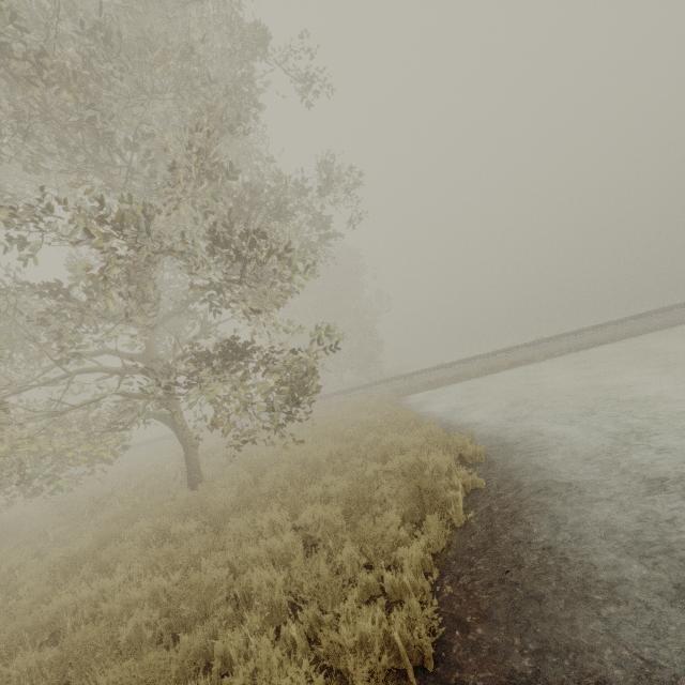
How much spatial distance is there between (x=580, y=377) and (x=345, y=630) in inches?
592

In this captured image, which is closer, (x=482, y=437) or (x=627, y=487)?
(x=627, y=487)

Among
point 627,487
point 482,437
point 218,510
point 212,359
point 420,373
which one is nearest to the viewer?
point 627,487

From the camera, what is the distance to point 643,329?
2039 cm

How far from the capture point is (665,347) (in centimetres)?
1722

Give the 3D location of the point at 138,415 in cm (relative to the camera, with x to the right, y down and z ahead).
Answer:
(-539, 194, 905)

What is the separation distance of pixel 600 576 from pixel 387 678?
2420 millimetres

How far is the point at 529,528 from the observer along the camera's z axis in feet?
15.3

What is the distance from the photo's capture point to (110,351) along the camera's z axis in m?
10.0

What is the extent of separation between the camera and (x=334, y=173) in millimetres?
11273

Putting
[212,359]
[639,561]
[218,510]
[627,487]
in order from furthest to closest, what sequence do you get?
[212,359] → [218,510] → [627,487] → [639,561]

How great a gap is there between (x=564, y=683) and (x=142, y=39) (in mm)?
11272

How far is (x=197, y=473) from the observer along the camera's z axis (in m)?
10.2

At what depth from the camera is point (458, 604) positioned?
364 cm

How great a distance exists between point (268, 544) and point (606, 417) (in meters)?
8.31

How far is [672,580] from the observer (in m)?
3.32

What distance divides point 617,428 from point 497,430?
260cm

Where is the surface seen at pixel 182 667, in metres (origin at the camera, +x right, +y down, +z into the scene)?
(-1.53, 3.10, 3.27)

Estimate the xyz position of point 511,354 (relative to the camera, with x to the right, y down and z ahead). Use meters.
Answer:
(10.71, 0.78, 21.75)

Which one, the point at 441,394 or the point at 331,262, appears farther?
the point at 331,262

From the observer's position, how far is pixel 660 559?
3609mm

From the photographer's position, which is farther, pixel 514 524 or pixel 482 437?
pixel 482 437
